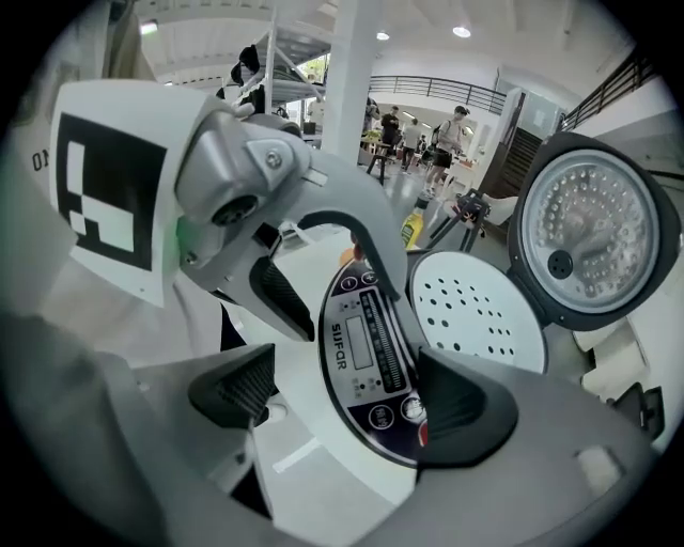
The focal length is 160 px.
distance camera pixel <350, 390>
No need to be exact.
About 9 centimeters.
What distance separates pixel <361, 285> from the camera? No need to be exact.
About 15 centimeters.
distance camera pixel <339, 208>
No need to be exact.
About 9 centimeters.
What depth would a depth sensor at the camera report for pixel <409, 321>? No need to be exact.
About 11 centimeters.
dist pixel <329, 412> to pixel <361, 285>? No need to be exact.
About 24 centimeters.
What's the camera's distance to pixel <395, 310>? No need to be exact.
About 12 centimeters.
